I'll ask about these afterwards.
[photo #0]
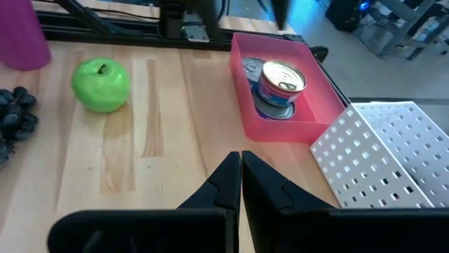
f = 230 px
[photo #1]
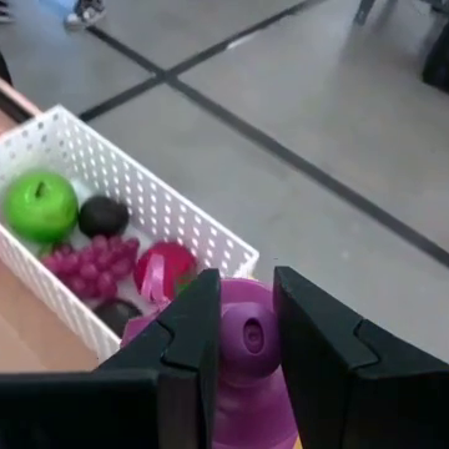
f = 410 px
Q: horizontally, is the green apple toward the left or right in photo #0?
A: left
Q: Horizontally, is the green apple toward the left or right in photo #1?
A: left
